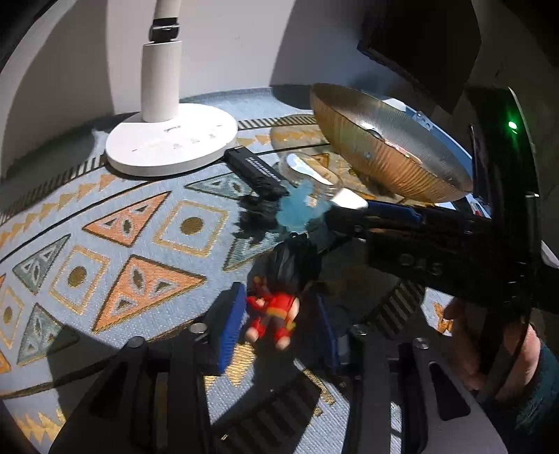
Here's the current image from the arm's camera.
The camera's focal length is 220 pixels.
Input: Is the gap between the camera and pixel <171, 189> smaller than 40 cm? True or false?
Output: true
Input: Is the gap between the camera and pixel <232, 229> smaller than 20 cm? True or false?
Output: true
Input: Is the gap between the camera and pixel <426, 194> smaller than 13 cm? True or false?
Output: false
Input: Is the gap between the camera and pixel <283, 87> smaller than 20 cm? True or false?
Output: false
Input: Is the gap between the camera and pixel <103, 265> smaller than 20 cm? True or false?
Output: true
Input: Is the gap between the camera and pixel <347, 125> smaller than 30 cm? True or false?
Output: true
